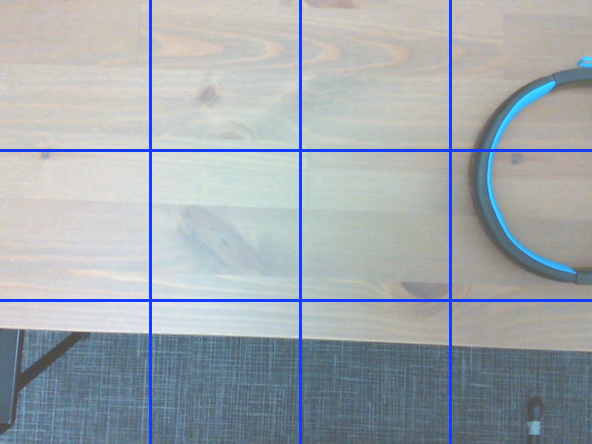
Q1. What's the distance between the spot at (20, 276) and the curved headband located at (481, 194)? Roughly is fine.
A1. Approx. 312 millimetres.

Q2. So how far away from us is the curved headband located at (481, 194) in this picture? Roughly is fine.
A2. Approx. 365 millimetres.

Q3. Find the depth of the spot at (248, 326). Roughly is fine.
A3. Approx. 384 millimetres.

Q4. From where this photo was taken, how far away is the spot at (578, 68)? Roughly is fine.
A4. Approx. 375 millimetres.

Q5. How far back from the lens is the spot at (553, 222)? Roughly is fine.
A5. Approx. 377 millimetres.

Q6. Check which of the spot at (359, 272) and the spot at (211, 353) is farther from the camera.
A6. The spot at (211, 353).

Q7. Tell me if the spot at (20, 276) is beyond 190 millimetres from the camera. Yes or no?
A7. Yes.

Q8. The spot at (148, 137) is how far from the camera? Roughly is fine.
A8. Approx. 389 millimetres.

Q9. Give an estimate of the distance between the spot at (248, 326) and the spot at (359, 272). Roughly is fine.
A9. Approx. 84 millimetres.

